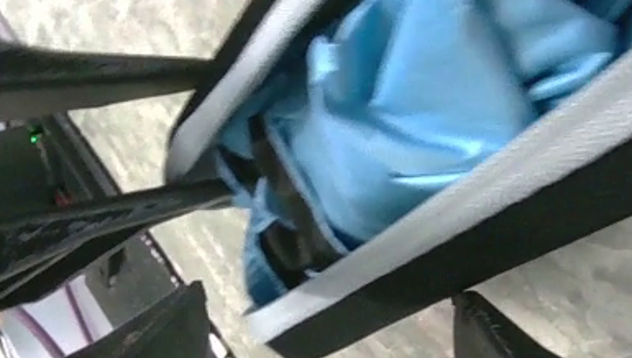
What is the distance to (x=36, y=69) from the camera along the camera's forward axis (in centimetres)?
16.8

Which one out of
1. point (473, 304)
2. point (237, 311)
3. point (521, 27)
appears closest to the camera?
point (521, 27)

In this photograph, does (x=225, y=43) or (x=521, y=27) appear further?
(x=225, y=43)

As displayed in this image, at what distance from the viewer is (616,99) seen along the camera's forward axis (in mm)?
96

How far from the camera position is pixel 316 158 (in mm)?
152

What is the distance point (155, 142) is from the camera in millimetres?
389

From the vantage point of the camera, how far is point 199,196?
18.4 centimetres

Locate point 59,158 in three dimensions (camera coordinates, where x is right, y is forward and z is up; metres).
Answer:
(-0.173, 0.493, 0.013)

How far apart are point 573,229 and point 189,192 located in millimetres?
101

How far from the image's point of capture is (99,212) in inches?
6.83

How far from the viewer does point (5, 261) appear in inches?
6.46

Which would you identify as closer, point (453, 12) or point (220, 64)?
point (453, 12)

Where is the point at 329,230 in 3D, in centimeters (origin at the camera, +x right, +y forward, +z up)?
(0.3, 16.0, -1.2)

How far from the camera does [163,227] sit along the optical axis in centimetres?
41.5

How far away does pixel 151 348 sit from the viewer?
4.24 inches

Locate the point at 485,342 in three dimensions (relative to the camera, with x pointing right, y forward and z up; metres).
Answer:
(0.026, 0.107, -0.025)

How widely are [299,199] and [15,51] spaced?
73 millimetres

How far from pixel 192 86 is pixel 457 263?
0.295 ft

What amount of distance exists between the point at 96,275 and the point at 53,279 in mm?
334

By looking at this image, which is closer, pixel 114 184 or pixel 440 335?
pixel 440 335

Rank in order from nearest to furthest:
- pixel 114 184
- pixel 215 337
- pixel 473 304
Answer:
pixel 473 304 < pixel 215 337 < pixel 114 184

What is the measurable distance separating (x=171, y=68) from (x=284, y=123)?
3.9 cm

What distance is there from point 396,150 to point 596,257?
8.8cm
